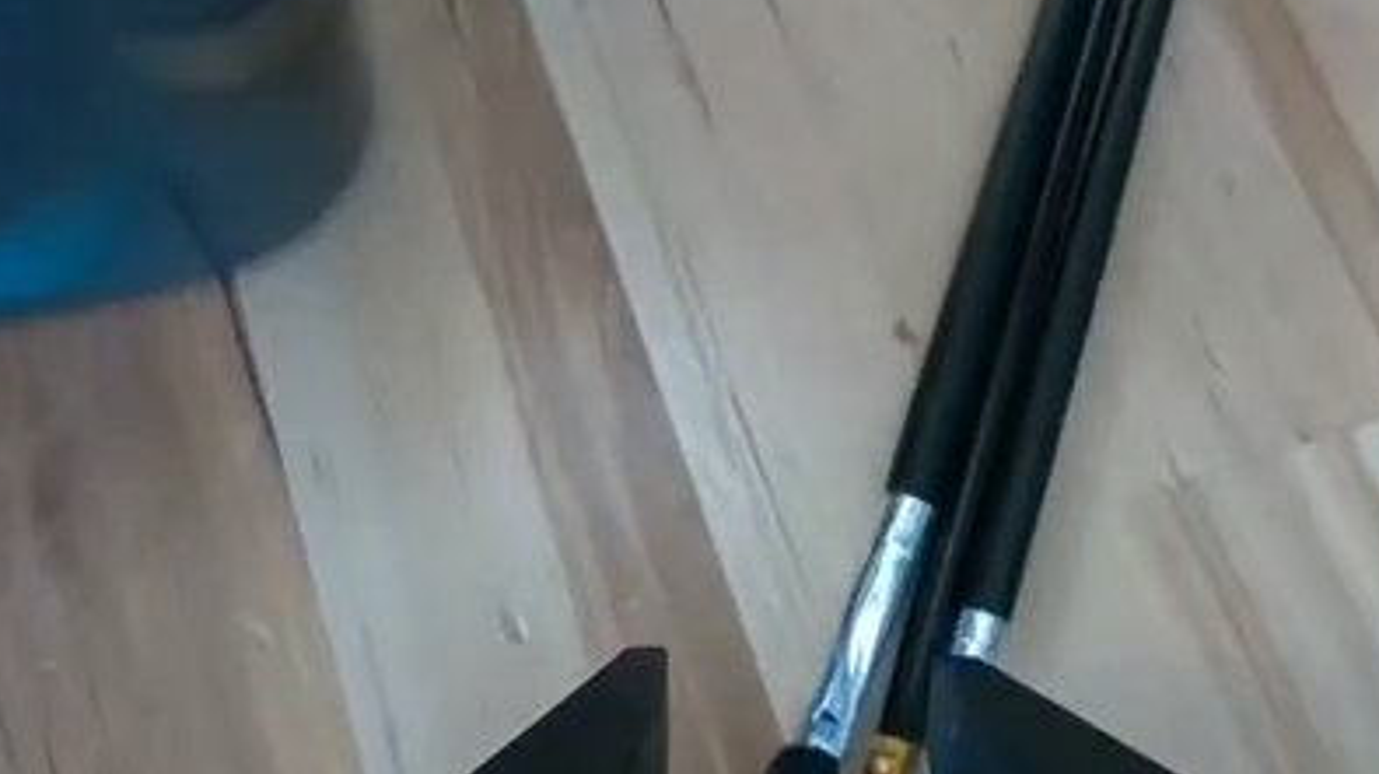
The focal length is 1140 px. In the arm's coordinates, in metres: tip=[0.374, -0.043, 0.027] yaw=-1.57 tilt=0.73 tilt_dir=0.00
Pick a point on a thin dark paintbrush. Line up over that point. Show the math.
Thin dark paintbrush: at (974, 302)
Spot straight below the gripper: (803, 746)
Offset right in the image ≈ 0.021 m
Offset up in the image ≈ 0.051 m
Image right, in the arm's axes = (cos(yaw), sin(yaw)) = (cos(-1.57), sin(-1.57)) = (0.001, -1.000)
Image up, in the arm's axes = (-sin(yaw), cos(yaw)) = (1.000, 0.001)
Move = offset right × image right + offset up × image up = 0.021 × (0.001, -1.000) + 0.051 × (1.000, 0.001) = (0.051, -0.021) m
New position = tip + move = (0.374, -0.043) + (0.051, -0.021) = (0.425, -0.064) m
Distance to move = √(0.051² + (-0.021)²) = 0.055 m
Lined up to begin with (within 0.02 m)? 0.055 ≥ 0.02, so no
